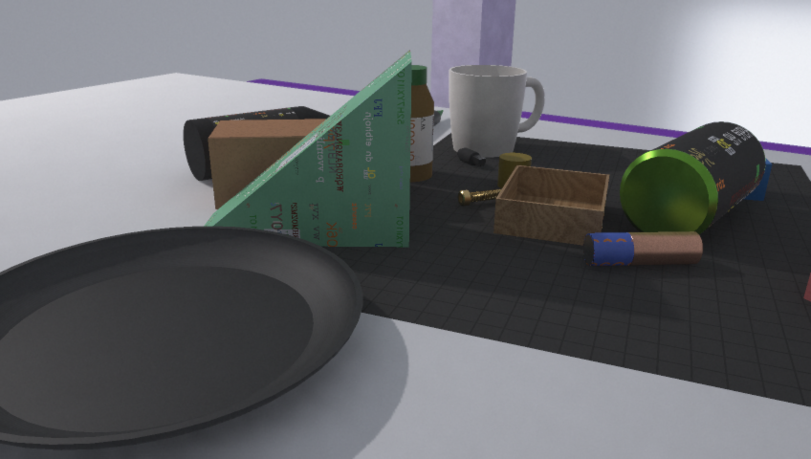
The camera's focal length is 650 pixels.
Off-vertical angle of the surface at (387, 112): 0 degrees
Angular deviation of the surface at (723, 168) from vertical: 38 degrees
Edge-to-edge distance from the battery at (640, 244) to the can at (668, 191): 0.8cm
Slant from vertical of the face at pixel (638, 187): 0 degrees
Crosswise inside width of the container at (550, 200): 6.9cm
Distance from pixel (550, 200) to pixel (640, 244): 12.7cm
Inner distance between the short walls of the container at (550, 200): 8.3cm
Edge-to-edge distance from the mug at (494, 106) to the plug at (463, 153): 1.2cm
